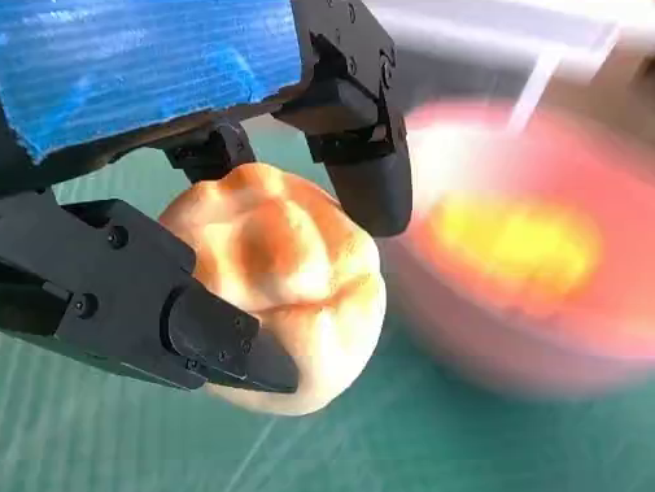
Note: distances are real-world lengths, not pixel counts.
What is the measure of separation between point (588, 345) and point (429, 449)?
0.334 ft

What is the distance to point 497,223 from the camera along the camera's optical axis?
0.31m

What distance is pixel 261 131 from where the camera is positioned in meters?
0.46

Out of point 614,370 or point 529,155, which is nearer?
point 614,370

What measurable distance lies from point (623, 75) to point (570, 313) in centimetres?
317.6

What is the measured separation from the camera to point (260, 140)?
1.474 ft

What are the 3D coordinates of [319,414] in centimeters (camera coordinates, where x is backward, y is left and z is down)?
(-26.2, 0.4, 8.6)

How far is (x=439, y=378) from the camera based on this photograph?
296mm

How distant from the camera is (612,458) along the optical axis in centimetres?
27.9

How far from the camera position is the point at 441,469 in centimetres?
25.4

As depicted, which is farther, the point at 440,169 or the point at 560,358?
the point at 440,169

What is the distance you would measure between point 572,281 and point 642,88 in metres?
3.06

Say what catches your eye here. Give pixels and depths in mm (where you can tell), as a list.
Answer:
- pink bowl [576, 335]: 199 mm
- roll [289, 282]

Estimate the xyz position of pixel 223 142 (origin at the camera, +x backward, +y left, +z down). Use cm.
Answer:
(-13.0, 2.7, -2.7)

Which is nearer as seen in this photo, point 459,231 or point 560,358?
point 560,358

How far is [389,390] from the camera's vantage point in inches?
11.15

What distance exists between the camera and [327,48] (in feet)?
0.33

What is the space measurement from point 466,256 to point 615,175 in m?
0.12
